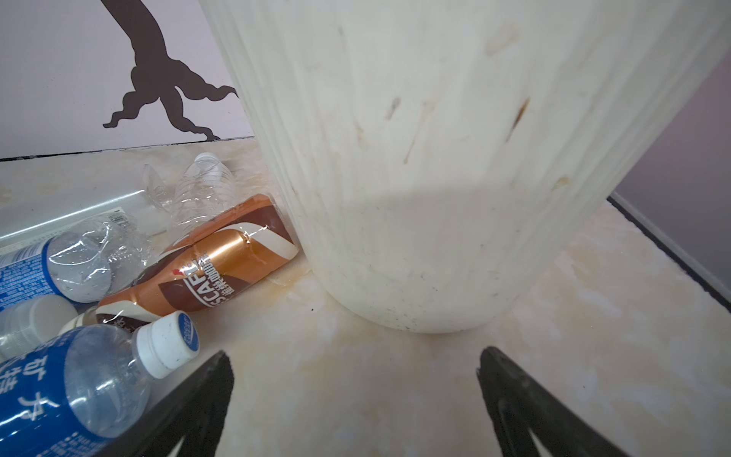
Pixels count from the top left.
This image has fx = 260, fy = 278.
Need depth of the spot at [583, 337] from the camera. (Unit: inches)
Approximately 6.7 in.

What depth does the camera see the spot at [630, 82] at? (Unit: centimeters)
Depth: 6.6 cm.

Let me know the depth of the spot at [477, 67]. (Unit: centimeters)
It's roughly 6.3 cm from the lens.

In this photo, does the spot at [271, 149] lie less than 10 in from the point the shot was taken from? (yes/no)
Yes

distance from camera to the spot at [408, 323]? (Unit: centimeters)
The spot at [408, 323] sits about 17.1 cm away.

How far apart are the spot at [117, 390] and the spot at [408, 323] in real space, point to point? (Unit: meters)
They're about 0.165 m apart.

